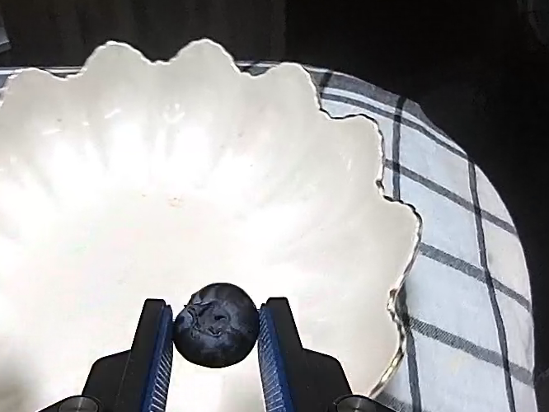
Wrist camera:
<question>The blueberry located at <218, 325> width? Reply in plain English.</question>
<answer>The blueberry located at <218, 325> has a width of 18 millimeters.</answer>
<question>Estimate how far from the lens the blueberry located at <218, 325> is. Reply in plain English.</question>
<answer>The blueberry located at <218, 325> lies at roughly 113 millimeters from the camera.</answer>
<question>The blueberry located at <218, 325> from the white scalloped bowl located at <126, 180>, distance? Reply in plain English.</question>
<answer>The Euclidean distance from the blueberry located at <218, 325> to the white scalloped bowl located at <126, 180> measures 220 millimeters.</answer>
